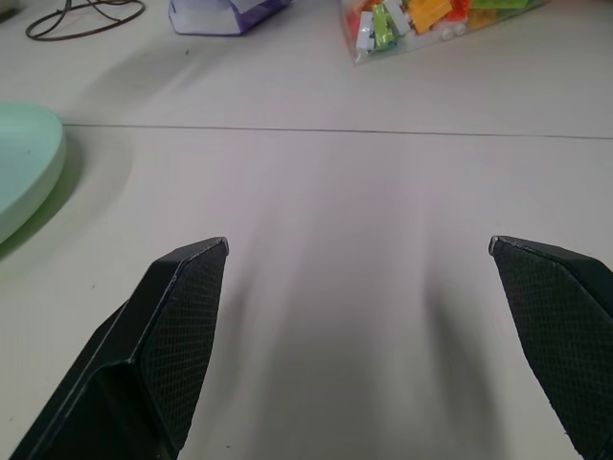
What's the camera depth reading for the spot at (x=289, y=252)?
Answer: It's 0.180 meters away.
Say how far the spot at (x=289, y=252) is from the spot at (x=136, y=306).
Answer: About 0.116 meters, straight-line.
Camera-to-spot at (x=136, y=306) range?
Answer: 0.066 meters from the camera.
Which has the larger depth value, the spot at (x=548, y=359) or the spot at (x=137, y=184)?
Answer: I think the spot at (x=137, y=184).
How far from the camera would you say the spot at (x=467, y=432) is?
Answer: I'd estimate 0.119 meters.
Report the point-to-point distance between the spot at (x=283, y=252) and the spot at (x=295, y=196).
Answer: Around 0.041 meters, point to point.
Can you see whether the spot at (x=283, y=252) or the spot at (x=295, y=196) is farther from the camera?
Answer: I think the spot at (x=295, y=196).
